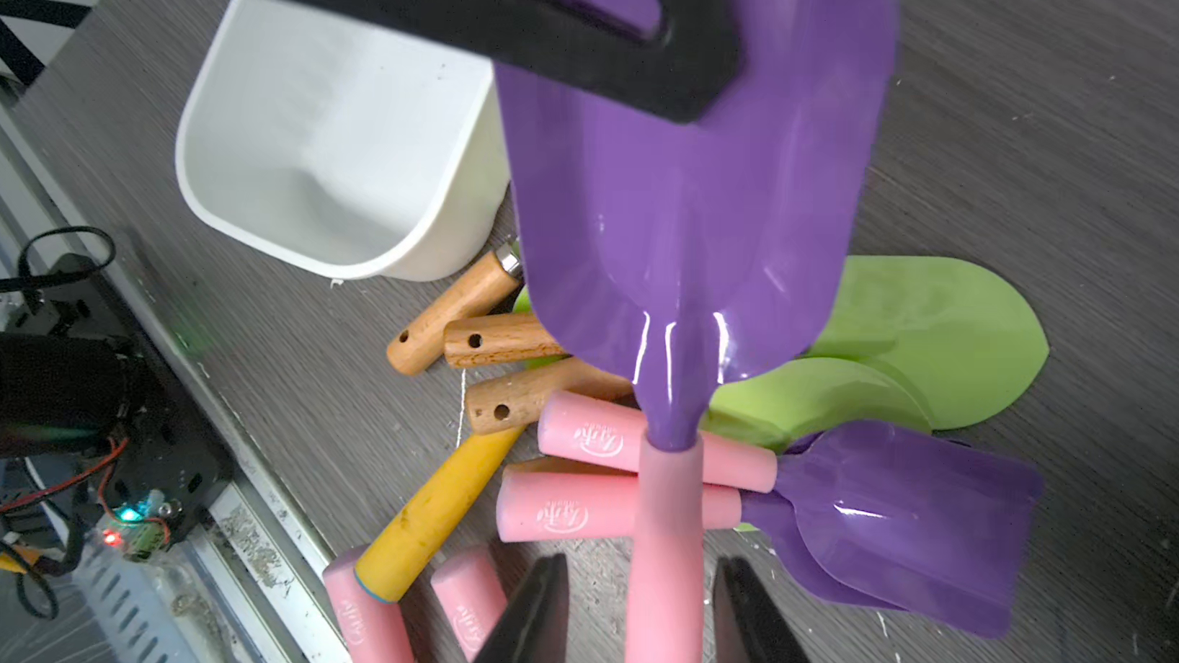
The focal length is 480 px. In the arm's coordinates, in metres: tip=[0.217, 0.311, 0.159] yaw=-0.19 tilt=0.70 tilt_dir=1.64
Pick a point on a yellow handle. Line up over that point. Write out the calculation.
Yellow handle: pixel (439, 511)
Where the gripper would land: (676, 543)
Gap right in the picture ≈ -0.119 m
Gap up in the picture ≈ -0.010 m (measured parallel to the ground, though from here the point appears above the landing spot)
Picture right, in the arm's axes = (cos(yaw), sin(yaw)) = (cos(-0.19), sin(-0.19)) = (0.982, -0.189)
Picture up, in the arm's axes = (-sin(yaw), cos(yaw)) = (0.189, 0.982)
Move = gap right × picture right + gap up × picture up = -0.119 × (0.982, -0.189) + (-0.010) × (0.189, 0.982) = (-0.119, 0.013) m
New position = tip + move = (0.217, 0.311) + (-0.119, 0.013) = (0.098, 0.324) m
Length of the move = √((-0.119)² + 0.013²) = 0.120 m
Lined up already (within 0.02 m)? 0.120 ≥ 0.02, so no
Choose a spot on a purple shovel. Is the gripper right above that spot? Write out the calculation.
Purple shovel: pixel (695, 189)
Where the gripper would land: (676, 543)
Gap right in the picture ≈ 0.011 m
Gap up in the picture ≈ 0.072 m
Picture right, in the arm's axes = (cos(yaw), sin(yaw)) = (cos(-0.19), sin(-0.19)) = (0.982, -0.189)
Picture up, in the arm's axes = (-sin(yaw), cos(yaw)) = (0.189, 0.982)
Move = gap right × picture right + gap up × picture up = 0.011 × (0.982, -0.189) + 0.072 × (0.189, 0.982) = (0.024, 0.069) m
New position = tip + move = (0.217, 0.311) + (0.024, 0.069) = (0.241, 0.380) m
Length of the move = √(0.024² + 0.069²) = 0.073 m
Lined up (within 0.02 m)? 0.073 ≥ 0.02, so no
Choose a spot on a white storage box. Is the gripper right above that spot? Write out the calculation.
White storage box: pixel (320, 114)
Where the gripper would land: (676, 543)
Gap right in the picture ≈ -0.240 m
Gap up in the picture ≈ 0.199 m
Picture right, in the arm's axes = (cos(yaw), sin(yaw)) = (cos(-0.19), sin(-0.19)) = (0.982, -0.189)
Picture up, in the arm's axes = (-sin(yaw), cos(yaw)) = (0.189, 0.982)
Move = gap right × picture right + gap up × picture up = -0.240 × (0.982, -0.189) + 0.199 × (0.189, 0.982) = (-0.198, 0.241) m
New position = tip + move = (0.217, 0.311) + (-0.198, 0.241) = (0.019, 0.552) m
Length of the move = √((-0.198)² + 0.241²) = 0.312 m
Lined up (within 0.02 m)? 0.312 ≥ 0.02, so no
